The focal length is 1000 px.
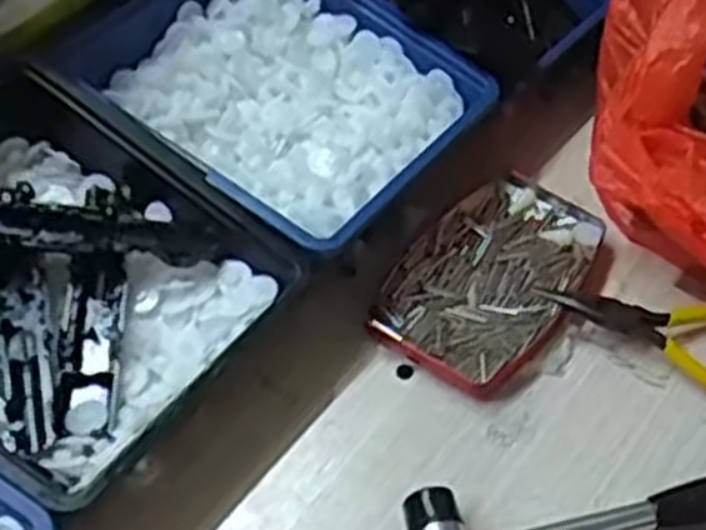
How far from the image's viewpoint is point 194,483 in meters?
0.434

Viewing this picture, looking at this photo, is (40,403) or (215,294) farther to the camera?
(215,294)

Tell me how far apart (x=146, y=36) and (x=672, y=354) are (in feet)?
0.973

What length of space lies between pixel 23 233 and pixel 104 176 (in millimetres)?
51

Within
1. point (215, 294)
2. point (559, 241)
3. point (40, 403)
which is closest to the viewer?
point (40, 403)

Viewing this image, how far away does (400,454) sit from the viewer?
43.9 cm

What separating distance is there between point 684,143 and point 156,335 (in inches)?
9.87

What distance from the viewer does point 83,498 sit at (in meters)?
0.380

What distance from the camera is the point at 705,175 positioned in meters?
0.449

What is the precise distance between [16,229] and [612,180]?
10.21 inches

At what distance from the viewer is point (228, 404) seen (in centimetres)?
45.4

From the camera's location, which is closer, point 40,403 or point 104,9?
point 40,403

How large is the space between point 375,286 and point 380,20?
0.138 meters

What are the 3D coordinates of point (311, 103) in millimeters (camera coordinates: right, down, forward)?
(-18, -79, 511)

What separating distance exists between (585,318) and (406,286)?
0.286 feet

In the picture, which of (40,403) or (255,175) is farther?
(255,175)

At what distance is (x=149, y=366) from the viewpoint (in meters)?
0.430

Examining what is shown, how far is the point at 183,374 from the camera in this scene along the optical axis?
425 millimetres

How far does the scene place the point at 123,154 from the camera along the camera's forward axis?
1.539 ft

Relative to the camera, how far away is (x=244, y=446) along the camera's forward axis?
17.49 inches

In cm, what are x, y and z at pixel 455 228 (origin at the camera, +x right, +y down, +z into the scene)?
(5.3, -1.8, 51.0)

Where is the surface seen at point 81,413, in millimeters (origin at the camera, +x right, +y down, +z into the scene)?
(-106, 60, 419)

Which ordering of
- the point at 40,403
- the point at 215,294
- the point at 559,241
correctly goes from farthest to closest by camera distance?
the point at 559,241, the point at 215,294, the point at 40,403
